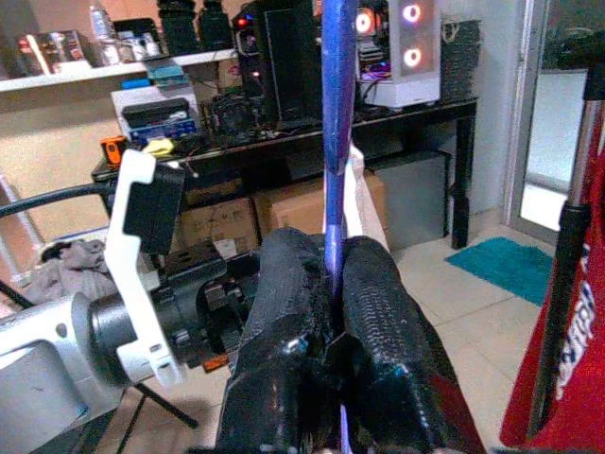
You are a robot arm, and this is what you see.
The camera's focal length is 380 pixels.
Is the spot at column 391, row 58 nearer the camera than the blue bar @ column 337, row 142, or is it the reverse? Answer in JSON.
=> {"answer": "blue bar @ column 337, row 142"}
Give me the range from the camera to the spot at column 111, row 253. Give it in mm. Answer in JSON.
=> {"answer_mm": 167}
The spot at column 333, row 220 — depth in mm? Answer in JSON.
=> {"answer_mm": 85}
